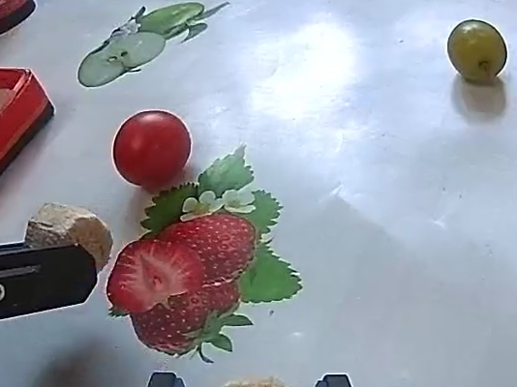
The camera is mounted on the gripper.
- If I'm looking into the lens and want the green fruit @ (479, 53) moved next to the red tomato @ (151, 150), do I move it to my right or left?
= right
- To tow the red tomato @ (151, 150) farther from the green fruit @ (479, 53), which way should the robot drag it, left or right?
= left
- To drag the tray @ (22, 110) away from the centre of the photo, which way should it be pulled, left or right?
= left
